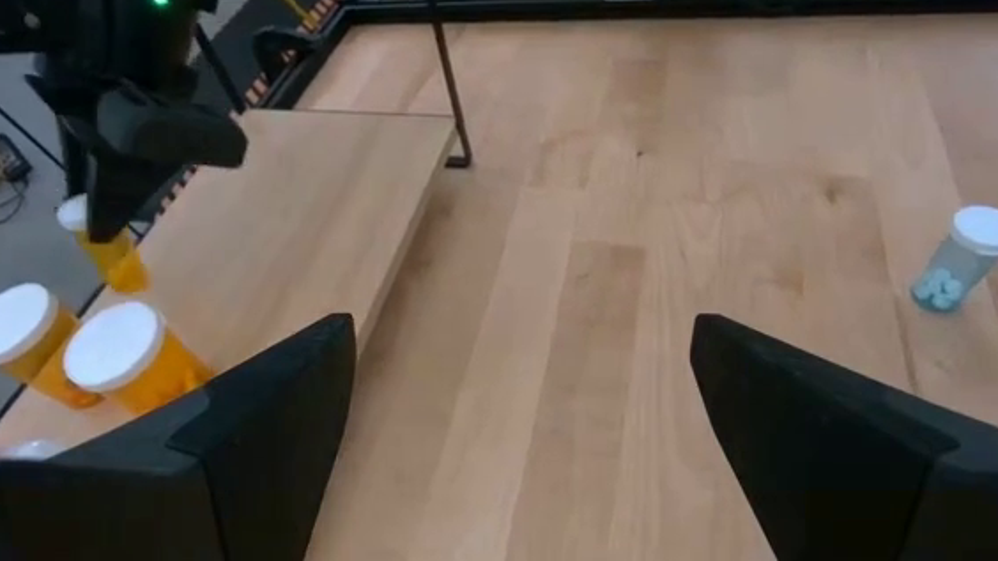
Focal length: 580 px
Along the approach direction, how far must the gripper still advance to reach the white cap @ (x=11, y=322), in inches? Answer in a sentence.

Measured along the approach axis, the fingertips are short of the white cap @ (x=11, y=322) by 6.2 inches.

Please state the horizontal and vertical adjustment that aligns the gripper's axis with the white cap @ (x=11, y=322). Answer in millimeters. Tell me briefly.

Shift 241 millimeters left and 77 millimeters down.

